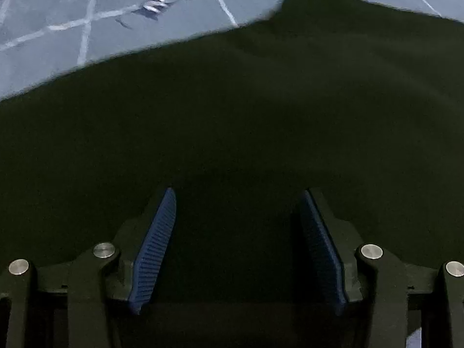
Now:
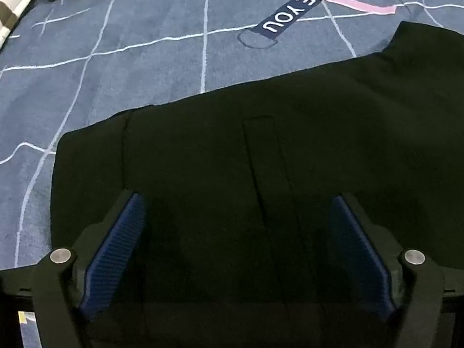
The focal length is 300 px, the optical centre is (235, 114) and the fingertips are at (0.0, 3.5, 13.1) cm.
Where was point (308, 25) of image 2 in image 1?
[192, 2]
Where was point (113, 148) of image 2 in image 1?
out of view
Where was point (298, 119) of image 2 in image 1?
[158, 89]
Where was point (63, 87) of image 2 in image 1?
out of view
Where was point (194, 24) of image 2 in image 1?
[79, 11]
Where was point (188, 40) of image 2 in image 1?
[73, 28]
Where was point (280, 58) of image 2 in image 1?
[158, 35]
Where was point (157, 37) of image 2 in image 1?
[44, 28]
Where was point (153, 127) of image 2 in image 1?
[21, 111]
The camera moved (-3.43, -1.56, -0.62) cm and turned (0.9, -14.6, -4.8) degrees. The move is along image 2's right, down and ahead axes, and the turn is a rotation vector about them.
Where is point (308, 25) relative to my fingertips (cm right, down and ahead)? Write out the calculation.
Match in image 1: (192, 2)
Lens distortion: too large to triangulate
Estimated depth ≈ 27.4 cm
Right of the camera ≈ 7.0 cm
Down from the camera ≈ -8.6 cm
From the fingertips = (right, down, depth) - fingertips = (7.0, -8.6, 27.4) - (0.0, 3.5, 13.1) = (7.0, -12.1, 14.3) cm
Would closing now pinch that exact spot? no
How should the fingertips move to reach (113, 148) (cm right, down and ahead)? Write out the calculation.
Match in image 1: out of view, so can't triangulate
Estimated depth ≈ 15.3 cm
Right of the camera ≈ -6.6 cm
Down from the camera ≈ 1.8 cm
From the fingertips = (right, down, depth) - fingertips = (-6.6, 1.8, 15.3) - (0.0, 3.5, 13.1) = (-6.6, -1.7, 2.2) cm
Would closing now pinch that exact spot? no
